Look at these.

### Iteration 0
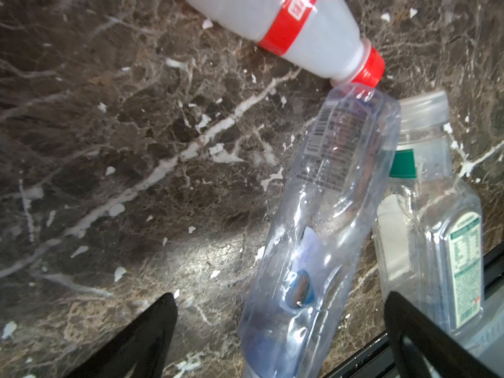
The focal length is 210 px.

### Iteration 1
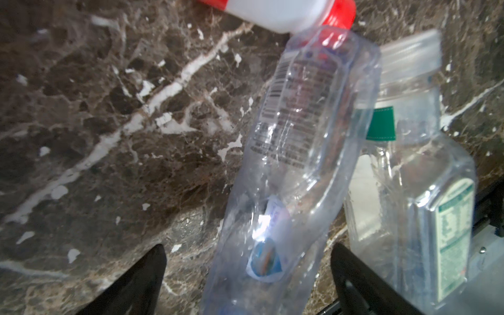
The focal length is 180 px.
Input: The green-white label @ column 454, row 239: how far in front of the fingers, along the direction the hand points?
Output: 0.6 centimeters or so.
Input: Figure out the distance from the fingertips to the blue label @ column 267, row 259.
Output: The blue label @ column 267, row 259 is 2.1 centimeters away.
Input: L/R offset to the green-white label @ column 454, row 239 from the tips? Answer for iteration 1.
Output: Estimate: 11.8 centimeters to the right.
